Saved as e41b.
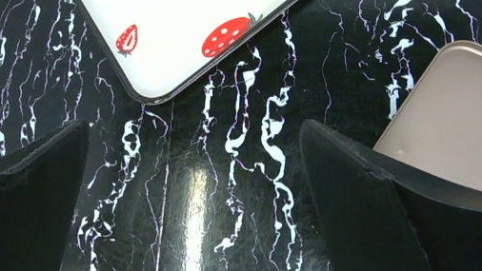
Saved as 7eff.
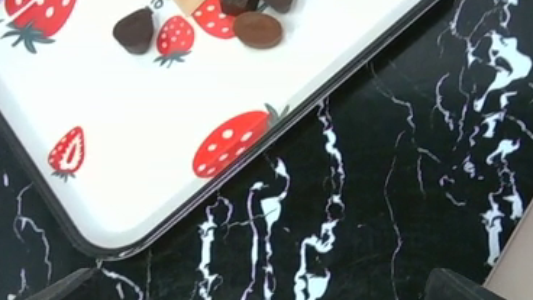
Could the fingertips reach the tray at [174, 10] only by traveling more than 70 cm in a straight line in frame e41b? No
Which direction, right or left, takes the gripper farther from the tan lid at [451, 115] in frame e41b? Left
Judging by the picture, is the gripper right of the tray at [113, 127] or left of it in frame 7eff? Right
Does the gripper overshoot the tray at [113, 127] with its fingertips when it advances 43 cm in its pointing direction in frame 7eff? Yes
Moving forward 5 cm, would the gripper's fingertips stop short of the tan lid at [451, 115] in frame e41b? Yes
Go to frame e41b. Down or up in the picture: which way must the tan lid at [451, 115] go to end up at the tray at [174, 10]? Up
